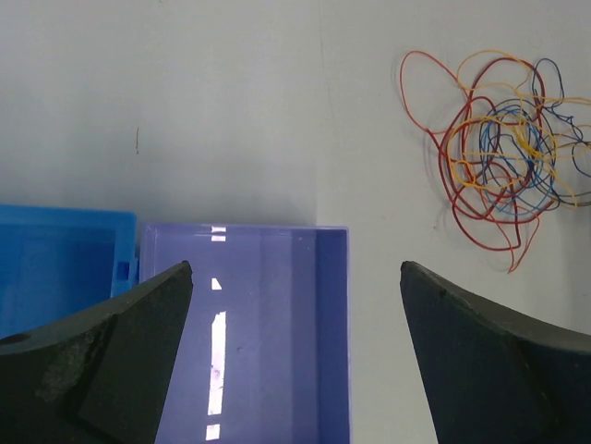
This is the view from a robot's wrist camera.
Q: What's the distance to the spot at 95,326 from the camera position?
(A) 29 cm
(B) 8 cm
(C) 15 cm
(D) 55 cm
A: (B) 8 cm
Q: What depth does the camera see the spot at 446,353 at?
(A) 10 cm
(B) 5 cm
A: (A) 10 cm
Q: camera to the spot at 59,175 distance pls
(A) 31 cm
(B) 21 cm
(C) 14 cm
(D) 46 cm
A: (A) 31 cm
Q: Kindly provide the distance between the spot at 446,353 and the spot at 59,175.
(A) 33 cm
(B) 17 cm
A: (A) 33 cm
